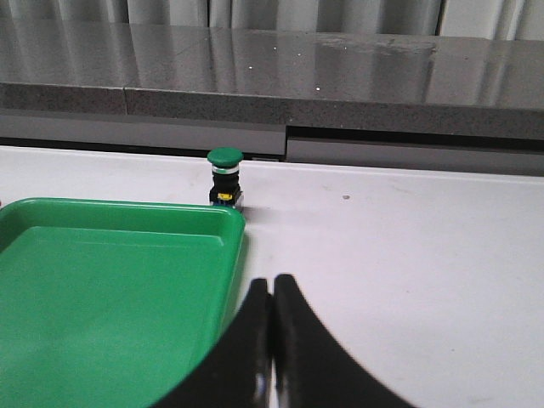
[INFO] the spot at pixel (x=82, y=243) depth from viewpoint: 43cm.
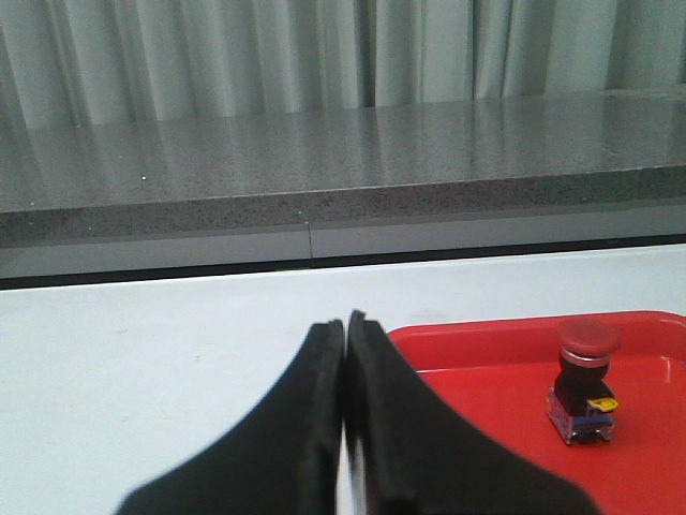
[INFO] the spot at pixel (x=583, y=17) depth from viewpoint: 105cm.
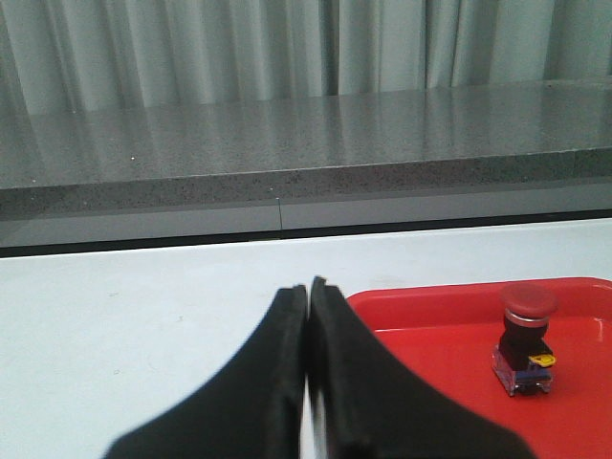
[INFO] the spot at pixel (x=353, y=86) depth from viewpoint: 109cm.
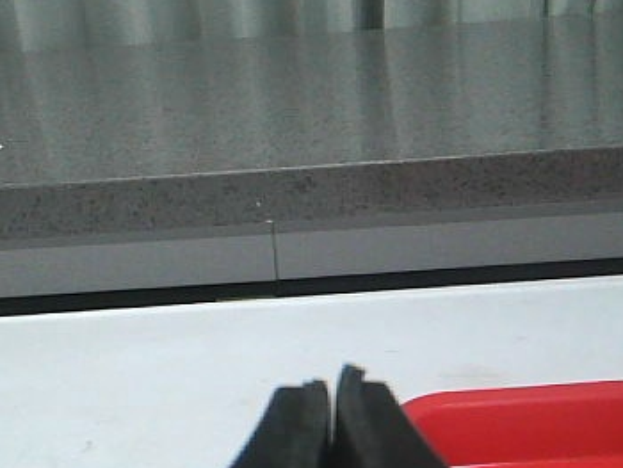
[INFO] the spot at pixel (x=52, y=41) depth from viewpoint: 111cm.
